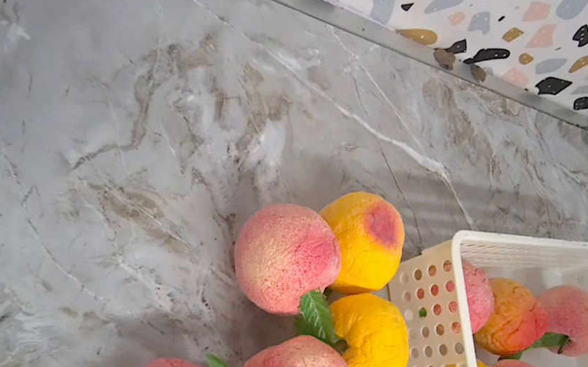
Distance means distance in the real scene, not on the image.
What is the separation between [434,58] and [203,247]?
394mm

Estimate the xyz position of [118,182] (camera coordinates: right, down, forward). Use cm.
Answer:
(-11.3, 0.2, 31.2)

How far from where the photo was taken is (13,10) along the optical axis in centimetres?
31.2

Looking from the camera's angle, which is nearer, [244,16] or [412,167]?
[244,16]

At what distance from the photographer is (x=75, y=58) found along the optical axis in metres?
0.324

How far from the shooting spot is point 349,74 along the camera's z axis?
481 millimetres

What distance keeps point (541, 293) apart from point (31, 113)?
0.544 m

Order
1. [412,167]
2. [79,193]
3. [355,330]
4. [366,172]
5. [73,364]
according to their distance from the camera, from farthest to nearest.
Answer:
[412,167] > [366,172] > [355,330] > [79,193] > [73,364]

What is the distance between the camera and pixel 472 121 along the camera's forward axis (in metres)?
0.586

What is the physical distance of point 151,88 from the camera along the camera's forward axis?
1.146ft

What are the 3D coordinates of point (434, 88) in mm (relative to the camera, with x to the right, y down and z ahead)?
(151, -89, 560)

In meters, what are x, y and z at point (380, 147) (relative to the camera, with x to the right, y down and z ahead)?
(0.081, -0.027, 0.476)

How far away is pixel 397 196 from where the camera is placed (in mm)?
470

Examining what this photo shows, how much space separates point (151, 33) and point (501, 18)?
0.405m

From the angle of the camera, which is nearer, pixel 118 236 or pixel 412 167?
pixel 118 236

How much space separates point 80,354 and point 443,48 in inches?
20.74

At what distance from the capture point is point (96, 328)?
27.2 centimetres

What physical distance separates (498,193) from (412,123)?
0.147 metres

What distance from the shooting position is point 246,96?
0.398 m

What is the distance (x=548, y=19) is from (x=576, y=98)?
0.735ft

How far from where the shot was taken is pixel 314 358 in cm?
27.4

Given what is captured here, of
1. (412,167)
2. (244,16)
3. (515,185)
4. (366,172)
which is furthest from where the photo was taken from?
(515,185)

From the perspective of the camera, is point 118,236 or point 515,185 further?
point 515,185
